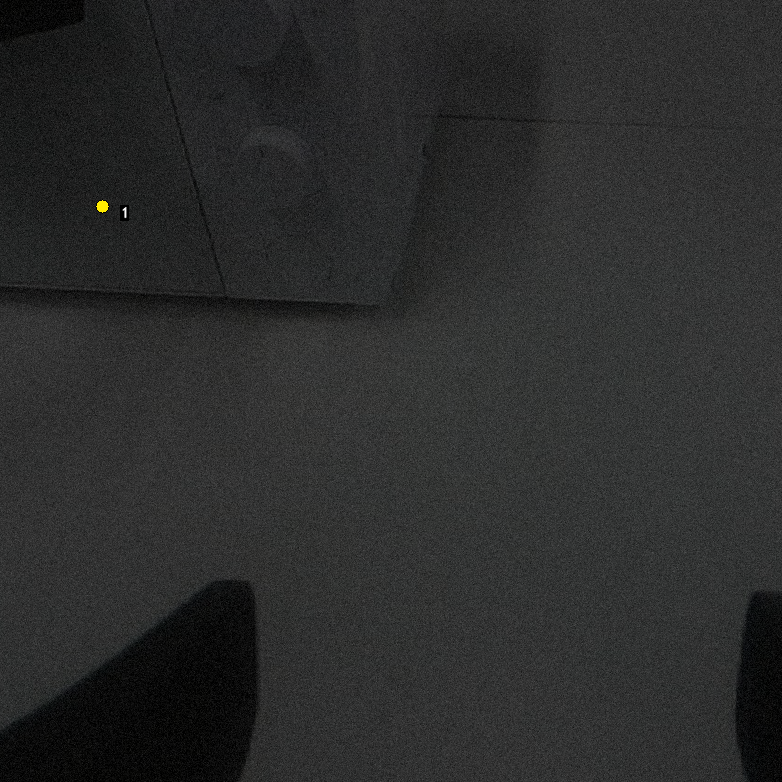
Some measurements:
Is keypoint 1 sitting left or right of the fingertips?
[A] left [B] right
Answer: [A] left
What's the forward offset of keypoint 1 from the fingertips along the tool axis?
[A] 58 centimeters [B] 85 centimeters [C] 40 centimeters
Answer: [C] 40 centimeters
